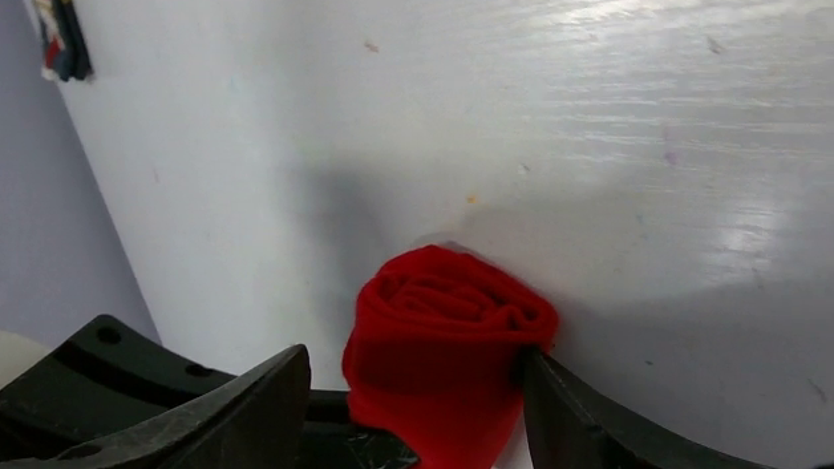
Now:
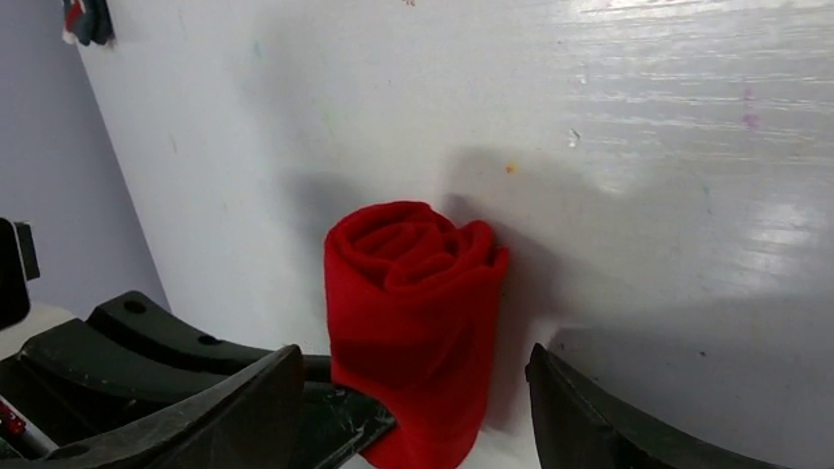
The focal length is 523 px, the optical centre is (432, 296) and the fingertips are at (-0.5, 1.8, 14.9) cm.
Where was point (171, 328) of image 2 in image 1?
[154, 359]
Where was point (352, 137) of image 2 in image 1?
[329, 172]
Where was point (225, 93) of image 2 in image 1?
[205, 127]
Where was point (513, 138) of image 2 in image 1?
[471, 172]
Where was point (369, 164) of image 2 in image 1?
[346, 196]
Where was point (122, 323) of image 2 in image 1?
[98, 357]
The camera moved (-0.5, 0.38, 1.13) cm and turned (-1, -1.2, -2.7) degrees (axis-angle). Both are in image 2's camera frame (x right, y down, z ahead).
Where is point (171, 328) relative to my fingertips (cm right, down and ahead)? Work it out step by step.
In image 1: (154, 359)
Lens distortion: small
Without the rotation = (154, 359) rotated by (1, 1.2, 2.7) degrees = (166, 336)
Disparity in y = 336 − 328 = 8 px, too small to triangulate
Depth ≈ 19.8 cm
Right of the camera = (x − centre x) × depth ÷ focal length = (171 − 432) × 19.8 ÷ 523 = -9.9 cm
Down from the camera = (y − centre y) × depth ÷ focal length = (328 − 296) × 19.8 ÷ 523 = 1.2 cm
Offset = (right, down, depth) − fingertips = (-9.9, 1.2, 19.8) − (-0.5, 1.8, 14.9) = (-9.4, -0.6, 4.9) cm
Would closing now pinch that exact spot? no
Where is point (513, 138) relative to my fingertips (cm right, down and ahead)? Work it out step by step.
In image 1: (471, 172)
Lens distortion: small
Without the rotation = (471, 172) rotated by (1, 1.2, 2.7) degrees = (488, 164)
Disparity in y = 164 − 138 = 26 px
Pixels from centre = 164 − 296 = -132 px
Depth = (focal length × move down − pixels from centre × move ahead) ÷ disparity = (523 × 0.38 − (-132) × 1.13) ÷ 26 = (198.74 − (-149.16)) ÷ 26 = 347.9 ÷ 26 = 13.4 cm
Right of the camera = (x − centre x) × depth ÷ focal length = (513 − 432) × 13.4 ÷ 523 = 2.1 cm
Down from the camera = (y − centre y) × depth ÷ focal length = (138 − 296) × 13.4 ÷ 523 = -4.0 cm
Offset = (right, down, depth) − fingertips = (2.1, -4.0, 13.4) − (-0.5, 1.8, 14.9) = (2.6, -5.8, -1.5) cm
Would closing now pinch that exact spot? no
